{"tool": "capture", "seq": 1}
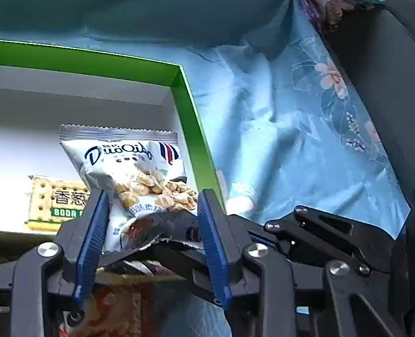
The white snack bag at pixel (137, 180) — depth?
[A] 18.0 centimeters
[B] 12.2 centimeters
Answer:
[B]
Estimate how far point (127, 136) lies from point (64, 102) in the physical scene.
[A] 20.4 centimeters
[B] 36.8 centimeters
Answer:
[A]
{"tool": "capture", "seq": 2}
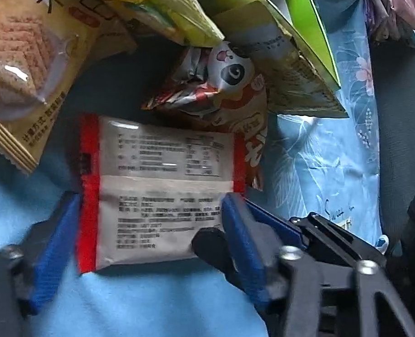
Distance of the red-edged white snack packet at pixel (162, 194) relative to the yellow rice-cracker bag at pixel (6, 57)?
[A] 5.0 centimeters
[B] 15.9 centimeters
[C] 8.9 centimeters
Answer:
[C]
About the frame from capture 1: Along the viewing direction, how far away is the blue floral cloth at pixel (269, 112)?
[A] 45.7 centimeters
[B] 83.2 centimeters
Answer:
[A]
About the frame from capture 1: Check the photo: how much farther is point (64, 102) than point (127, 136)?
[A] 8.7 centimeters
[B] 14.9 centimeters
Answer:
[B]
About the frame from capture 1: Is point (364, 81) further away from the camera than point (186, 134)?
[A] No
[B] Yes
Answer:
[B]
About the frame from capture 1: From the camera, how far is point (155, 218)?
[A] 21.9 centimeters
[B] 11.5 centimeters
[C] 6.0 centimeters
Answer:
[B]
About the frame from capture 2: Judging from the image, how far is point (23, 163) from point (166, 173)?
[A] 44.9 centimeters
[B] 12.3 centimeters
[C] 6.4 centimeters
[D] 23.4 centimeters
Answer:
[C]
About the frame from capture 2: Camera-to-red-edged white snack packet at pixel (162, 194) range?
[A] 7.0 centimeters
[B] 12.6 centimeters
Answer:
[B]
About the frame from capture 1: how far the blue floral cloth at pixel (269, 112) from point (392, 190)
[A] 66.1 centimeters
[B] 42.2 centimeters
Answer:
[B]
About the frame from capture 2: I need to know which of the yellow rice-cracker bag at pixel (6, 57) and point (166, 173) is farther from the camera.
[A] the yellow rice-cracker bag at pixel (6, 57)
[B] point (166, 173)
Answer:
[B]
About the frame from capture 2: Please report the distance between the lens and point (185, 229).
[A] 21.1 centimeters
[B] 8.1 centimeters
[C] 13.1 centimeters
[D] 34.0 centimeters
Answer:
[C]
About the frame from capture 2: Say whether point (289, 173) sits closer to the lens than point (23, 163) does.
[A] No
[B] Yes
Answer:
[A]
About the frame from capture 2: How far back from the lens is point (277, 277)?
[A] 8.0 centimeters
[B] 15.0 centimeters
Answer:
[A]
